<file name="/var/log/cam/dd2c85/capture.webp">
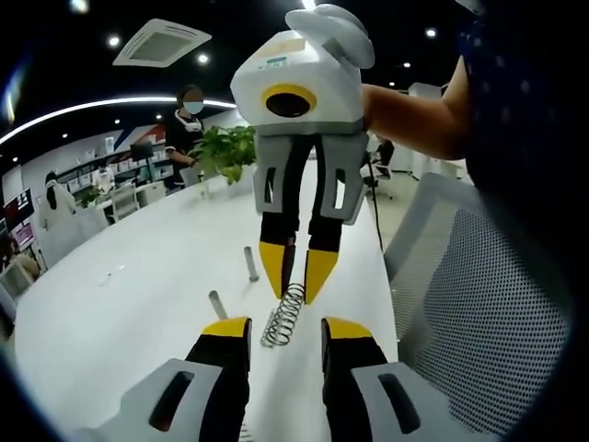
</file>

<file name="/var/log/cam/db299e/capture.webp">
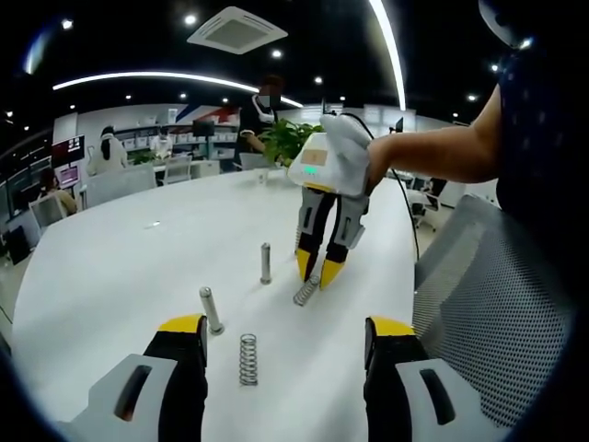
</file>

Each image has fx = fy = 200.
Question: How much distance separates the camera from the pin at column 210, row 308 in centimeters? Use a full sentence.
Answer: In this image, the depth of the pin at column 210, row 308 is roughly 16.1cm.

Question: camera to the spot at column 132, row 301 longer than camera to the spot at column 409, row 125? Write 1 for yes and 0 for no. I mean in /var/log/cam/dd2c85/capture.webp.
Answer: 1

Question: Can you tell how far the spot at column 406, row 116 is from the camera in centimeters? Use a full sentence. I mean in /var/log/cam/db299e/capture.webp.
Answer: The distance between the lens and the spot at column 406, row 116 is 364.5cm.

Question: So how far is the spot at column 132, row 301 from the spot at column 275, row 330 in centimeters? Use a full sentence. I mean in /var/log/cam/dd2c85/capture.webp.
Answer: distance from the spot at column 132, row 301 to the spot at column 275, row 330 is roughly 27.5cm

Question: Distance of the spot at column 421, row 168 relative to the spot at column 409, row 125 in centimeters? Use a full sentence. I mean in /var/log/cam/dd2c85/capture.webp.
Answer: The segment joining the spot at column 409, row 125 and the spot at column 421, row 168 has a length of 481.4cm.

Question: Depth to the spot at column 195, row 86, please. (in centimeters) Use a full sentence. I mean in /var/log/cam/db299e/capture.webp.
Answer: Relative to the camera, the spot at column 195, row 86 sits at a depth of 328.5cm.

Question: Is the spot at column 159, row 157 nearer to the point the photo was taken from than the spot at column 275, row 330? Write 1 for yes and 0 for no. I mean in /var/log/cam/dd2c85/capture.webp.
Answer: 0

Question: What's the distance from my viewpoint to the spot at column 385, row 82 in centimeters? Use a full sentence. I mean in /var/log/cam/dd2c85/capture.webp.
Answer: The distance between the lens and the spot at column 385, row 82 is 357.1cm.

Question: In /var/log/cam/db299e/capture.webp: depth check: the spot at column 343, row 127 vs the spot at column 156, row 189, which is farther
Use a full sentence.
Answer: Out of the spot at column 343, row 127 and the spot at column 156, row 189, the one further from the camera is the spot at column 156, row 189.

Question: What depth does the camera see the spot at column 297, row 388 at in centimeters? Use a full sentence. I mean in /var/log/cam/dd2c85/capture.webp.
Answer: The depth at the spot at column 297, row 388 is 14.0cm.

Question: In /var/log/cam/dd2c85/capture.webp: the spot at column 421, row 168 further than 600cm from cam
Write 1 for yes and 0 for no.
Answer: 0

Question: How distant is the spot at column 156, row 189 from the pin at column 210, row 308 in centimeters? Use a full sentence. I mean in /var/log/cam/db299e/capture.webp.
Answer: Measured point to point, the pin at column 210, row 308 and the spot at column 156, row 189 are 102.1cm apart.

